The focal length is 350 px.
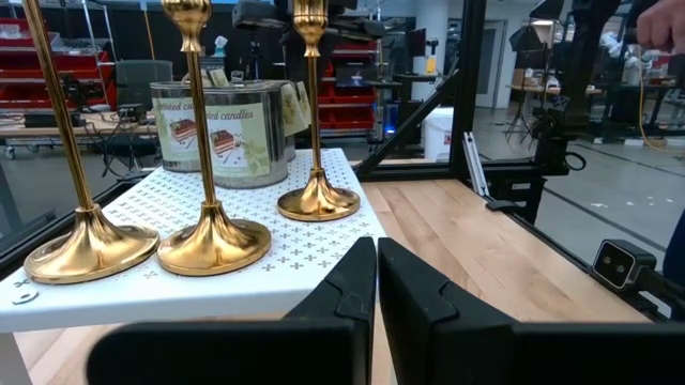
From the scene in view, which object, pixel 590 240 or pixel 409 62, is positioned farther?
pixel 409 62

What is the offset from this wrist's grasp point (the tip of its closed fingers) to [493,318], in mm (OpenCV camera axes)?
(15, 2, -51)

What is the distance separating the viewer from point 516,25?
453.2 cm

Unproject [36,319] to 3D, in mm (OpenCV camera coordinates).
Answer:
(-147, 59, 164)

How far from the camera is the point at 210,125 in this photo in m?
0.305

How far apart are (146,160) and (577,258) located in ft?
9.251

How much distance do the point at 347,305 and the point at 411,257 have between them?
2.9cm

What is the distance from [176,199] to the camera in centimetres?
30.1

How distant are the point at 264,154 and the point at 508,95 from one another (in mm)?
5214

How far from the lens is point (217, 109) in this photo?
0.984ft

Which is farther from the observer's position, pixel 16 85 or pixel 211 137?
pixel 16 85

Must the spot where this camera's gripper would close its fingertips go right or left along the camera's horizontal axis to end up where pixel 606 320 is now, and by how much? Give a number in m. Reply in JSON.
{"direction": "right", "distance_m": 0.261}

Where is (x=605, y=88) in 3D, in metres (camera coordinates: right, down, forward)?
(3.304, -1.373, 4.357)

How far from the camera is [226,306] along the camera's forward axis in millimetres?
175

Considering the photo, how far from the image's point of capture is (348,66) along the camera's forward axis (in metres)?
3.551

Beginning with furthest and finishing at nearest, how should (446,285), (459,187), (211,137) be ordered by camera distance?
(459,187) → (211,137) → (446,285)

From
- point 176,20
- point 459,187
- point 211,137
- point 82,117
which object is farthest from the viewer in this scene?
point 82,117

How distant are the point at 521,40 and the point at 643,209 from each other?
2.870 meters

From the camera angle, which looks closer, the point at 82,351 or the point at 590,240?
the point at 82,351

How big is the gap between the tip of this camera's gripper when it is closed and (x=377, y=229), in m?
0.136

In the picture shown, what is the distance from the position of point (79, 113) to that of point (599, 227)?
3.574 m

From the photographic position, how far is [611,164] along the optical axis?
3.894m

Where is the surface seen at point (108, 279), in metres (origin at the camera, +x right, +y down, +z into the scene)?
(-0.128, 0.045, 0.185)

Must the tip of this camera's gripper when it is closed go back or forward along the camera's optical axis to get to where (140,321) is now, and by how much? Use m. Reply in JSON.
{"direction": "forward", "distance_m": 0.061}

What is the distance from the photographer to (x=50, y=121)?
187.1 cm

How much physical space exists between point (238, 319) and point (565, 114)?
2.717ft

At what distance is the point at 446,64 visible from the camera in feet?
14.015
